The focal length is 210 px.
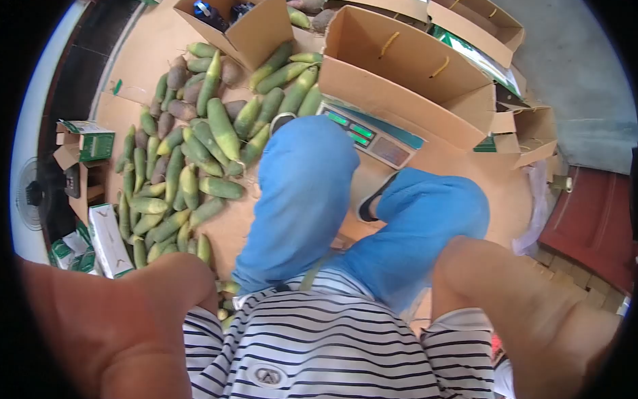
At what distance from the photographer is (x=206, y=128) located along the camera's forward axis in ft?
1.827

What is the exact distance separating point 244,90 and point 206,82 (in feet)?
0.502

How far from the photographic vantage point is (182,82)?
1.908ft

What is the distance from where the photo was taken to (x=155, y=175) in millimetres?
637

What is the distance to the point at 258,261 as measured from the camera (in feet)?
1.071

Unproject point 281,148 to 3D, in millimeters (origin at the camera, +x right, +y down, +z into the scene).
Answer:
(-43, -57, 228)

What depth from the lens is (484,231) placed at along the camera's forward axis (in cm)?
24.1

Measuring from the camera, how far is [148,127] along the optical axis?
24.07 inches

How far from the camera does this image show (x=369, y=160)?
0.688 m

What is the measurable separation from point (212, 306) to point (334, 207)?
21.0 centimetres

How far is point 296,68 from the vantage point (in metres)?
0.595

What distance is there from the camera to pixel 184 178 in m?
0.626

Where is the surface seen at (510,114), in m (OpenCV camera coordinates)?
(0.568, -0.251, 0.382)

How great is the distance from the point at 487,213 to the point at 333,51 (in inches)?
20.29

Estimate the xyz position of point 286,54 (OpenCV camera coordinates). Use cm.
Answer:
(-11.7, -49.3, 58.3)
